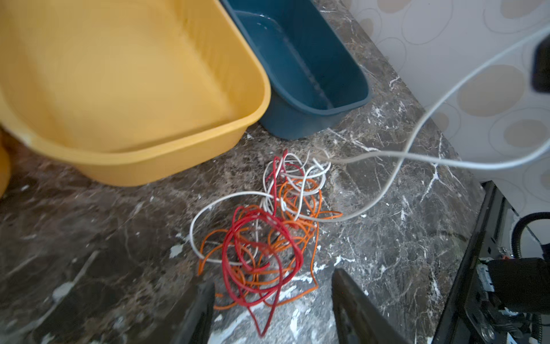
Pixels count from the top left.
Am I to the right of the blue bin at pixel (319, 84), meaning I should slide left? Reply YES or NO.

NO.

The yellow tray at pixel (134, 84) on the left side of the tool? Reply YES or NO.

YES.

How far forward along the gripper's pointing direction does the yellow tray at pixel (134, 84) sit relative to the gripper's fingertips?

About 14.3cm.

